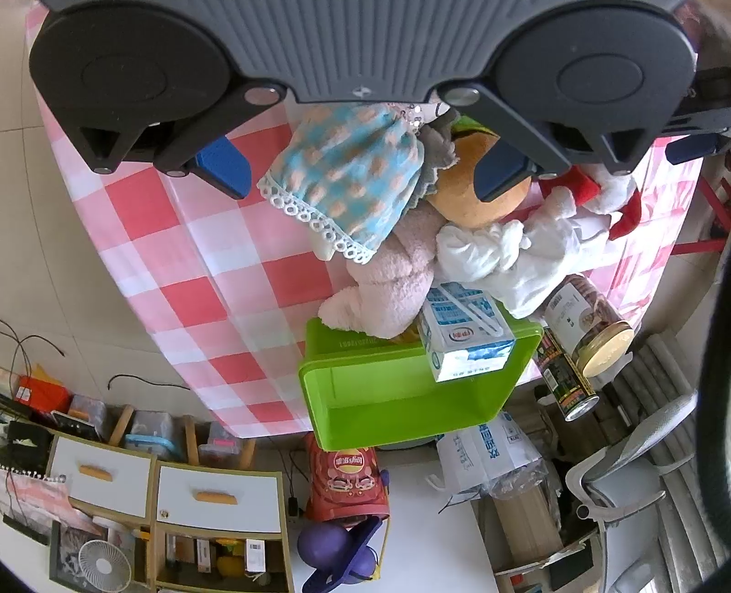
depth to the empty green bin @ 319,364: 28.9 centimetres
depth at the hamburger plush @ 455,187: 19.6 centimetres
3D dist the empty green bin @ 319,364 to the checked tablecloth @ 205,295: 12.7 centimetres
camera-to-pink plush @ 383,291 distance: 25.3 centimetres
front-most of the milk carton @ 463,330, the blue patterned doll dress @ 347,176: the blue patterned doll dress
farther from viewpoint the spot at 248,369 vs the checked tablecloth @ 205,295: the spot at 248,369
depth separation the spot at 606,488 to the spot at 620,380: 49.6 centimetres
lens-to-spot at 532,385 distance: 120.5 centimetres
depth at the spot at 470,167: 18.5 centimetres
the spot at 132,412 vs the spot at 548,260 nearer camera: the spot at 548,260
